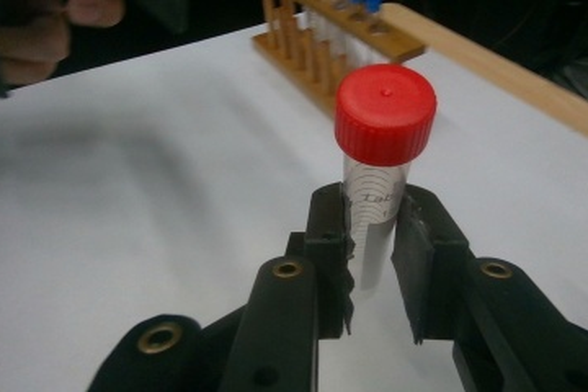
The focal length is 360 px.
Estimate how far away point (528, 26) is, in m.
1.317
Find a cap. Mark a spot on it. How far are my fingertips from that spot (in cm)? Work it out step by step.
Where the fingertips would meet: pixel (363, 222), depth ≈ 11.2 cm
Cap: pixel (386, 93), depth ≈ 6.3 cm
Ahead = object depth − fingertip depth = 6.3 − 11.2 = -4.9 cm
Right of the fingertips ≈ 0.0 cm
Down from the fingertips ≈ -2.6 cm
Total distance = √(ahead² + right² + down²) = √((-4.9)² + 0.0² + (-2.6)²) = 5.5 cm
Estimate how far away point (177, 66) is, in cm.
44.0
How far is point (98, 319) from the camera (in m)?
0.234
